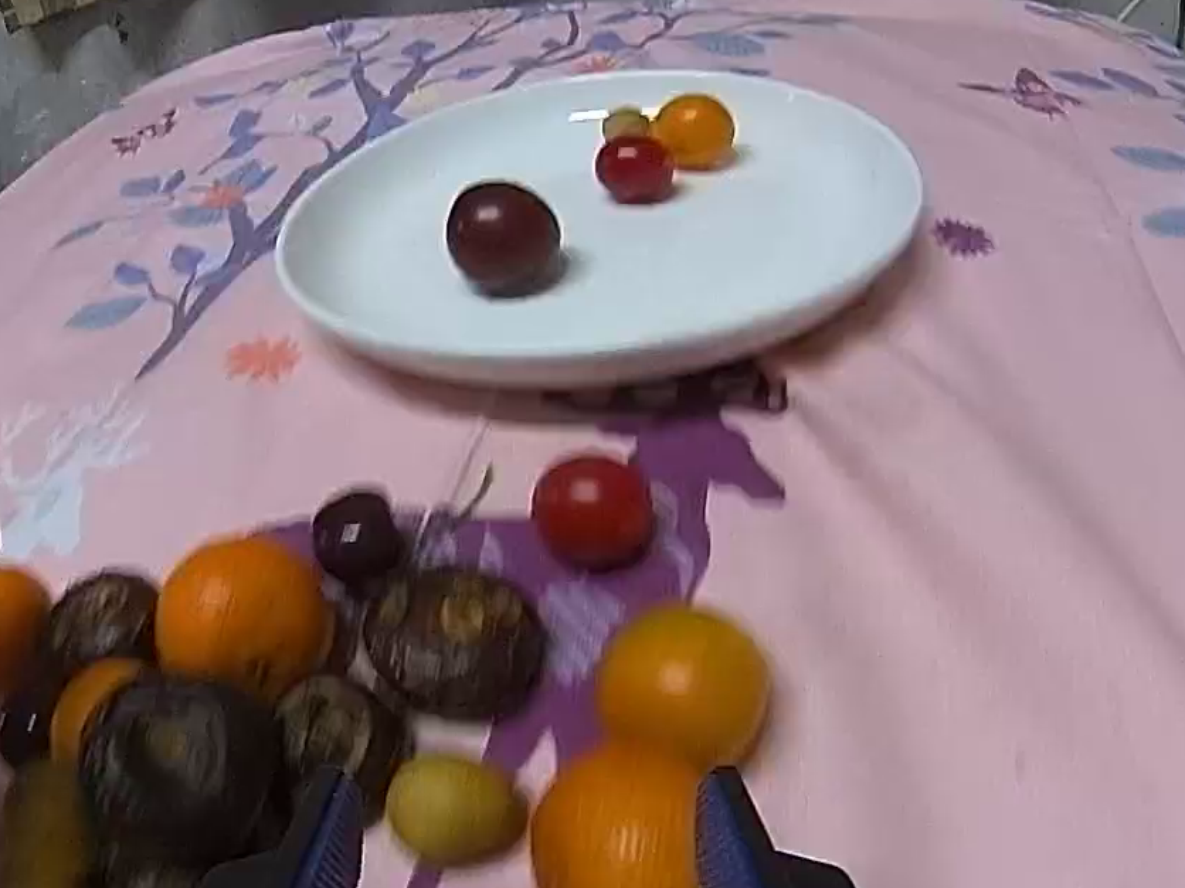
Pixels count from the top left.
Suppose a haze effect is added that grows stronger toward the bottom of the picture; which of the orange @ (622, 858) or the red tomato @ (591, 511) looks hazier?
the orange

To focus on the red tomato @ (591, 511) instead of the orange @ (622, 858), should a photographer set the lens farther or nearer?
farther

